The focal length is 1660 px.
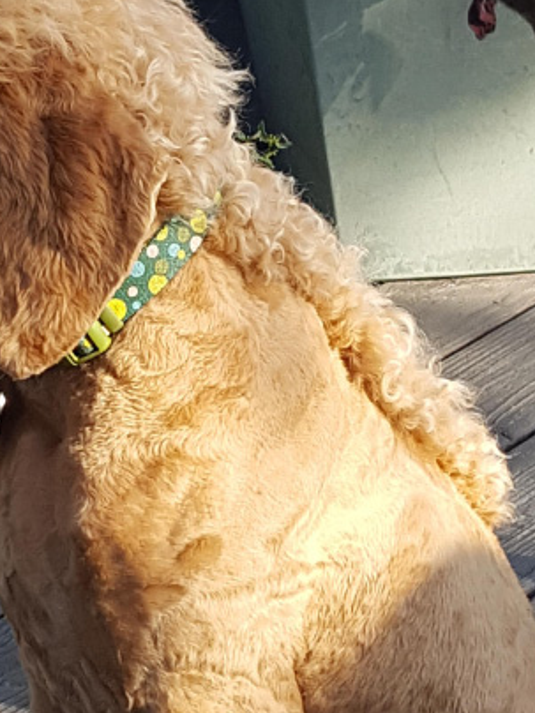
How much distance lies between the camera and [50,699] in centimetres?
167

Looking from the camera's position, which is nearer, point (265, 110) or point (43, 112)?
point (43, 112)

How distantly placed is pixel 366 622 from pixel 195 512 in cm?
22

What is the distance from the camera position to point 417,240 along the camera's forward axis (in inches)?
154

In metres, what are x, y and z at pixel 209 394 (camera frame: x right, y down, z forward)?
(-0.05, 0.03, 1.51)

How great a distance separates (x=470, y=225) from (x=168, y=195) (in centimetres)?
249

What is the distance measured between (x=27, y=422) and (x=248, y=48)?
314cm

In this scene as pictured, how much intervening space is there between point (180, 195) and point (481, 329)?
7.51 ft

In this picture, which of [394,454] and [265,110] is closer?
[394,454]

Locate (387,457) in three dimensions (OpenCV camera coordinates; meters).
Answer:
(0.12, 0.10, 1.64)

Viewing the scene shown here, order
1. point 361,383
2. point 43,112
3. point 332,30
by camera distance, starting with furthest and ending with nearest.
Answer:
point 332,30
point 361,383
point 43,112

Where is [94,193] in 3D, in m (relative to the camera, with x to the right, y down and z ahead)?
(-0.15, -0.14, 1.40)

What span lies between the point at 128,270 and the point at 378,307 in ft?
1.13

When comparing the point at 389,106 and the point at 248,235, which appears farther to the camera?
the point at 389,106

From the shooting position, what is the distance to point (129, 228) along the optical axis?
1416 millimetres

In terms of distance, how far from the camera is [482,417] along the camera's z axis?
130 inches

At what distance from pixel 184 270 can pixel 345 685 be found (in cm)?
43

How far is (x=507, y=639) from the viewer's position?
1.70 meters

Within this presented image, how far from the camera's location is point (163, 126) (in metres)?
1.47

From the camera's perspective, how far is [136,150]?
4.64 feet

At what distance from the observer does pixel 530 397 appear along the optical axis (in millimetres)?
3432

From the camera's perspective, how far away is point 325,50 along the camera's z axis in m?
3.74

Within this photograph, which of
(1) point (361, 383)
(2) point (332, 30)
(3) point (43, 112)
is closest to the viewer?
(3) point (43, 112)
